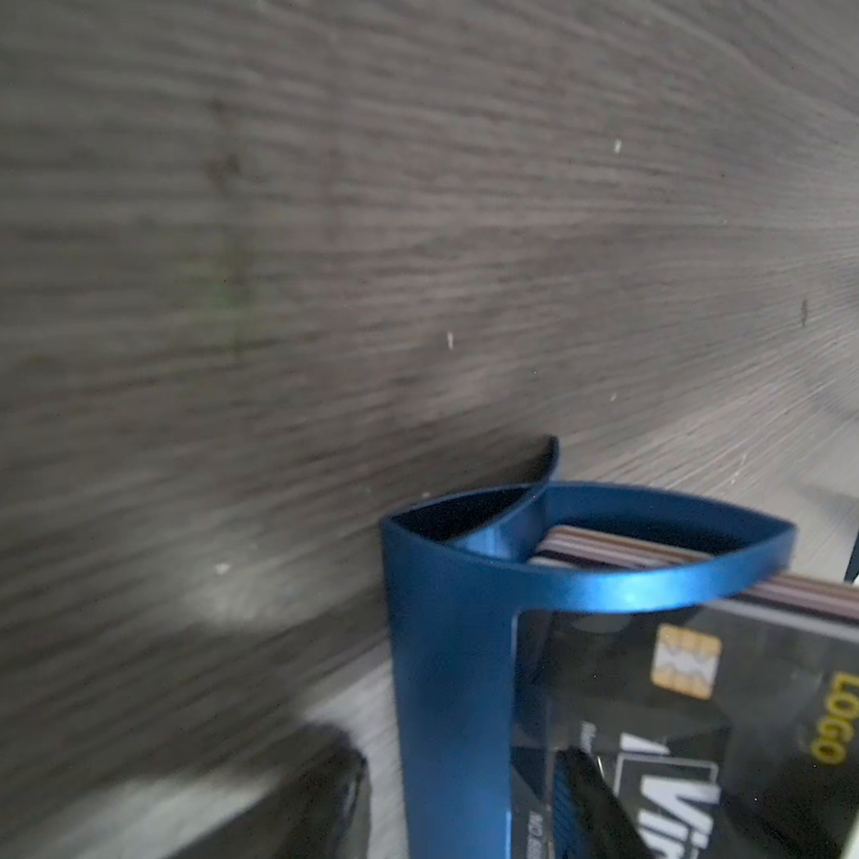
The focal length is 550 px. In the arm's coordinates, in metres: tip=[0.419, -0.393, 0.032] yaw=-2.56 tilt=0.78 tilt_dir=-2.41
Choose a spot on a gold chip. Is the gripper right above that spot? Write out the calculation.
Gold chip: at (685, 661)
Where the gripper would land: (443, 792)
Error right in the picture ≈ 0.024 m
Error up in the picture ≈ 0.027 m
Picture right, in the arm's axes = (cos(yaw), sin(yaw)) = (cos(-2.56), sin(-2.56)) = (-0.836, -0.549)
Picture up, in the arm's axes = (-sin(yaw), cos(yaw)) = (0.549, -0.836)
Move = error right × picture right + error up × picture up = 0.024 × (-0.836, -0.549) + 0.027 × (0.549, -0.836) = (-0.005, -0.036) m
New position = tip + move = (0.419, -0.393) + (-0.005, -0.036) = (0.414, -0.429) m
Length of the move = √((-0.005)² + (-0.036)²) = 0.036 m
Lined up (within 0.02 m)? 0.036 ≥ 0.02, so no
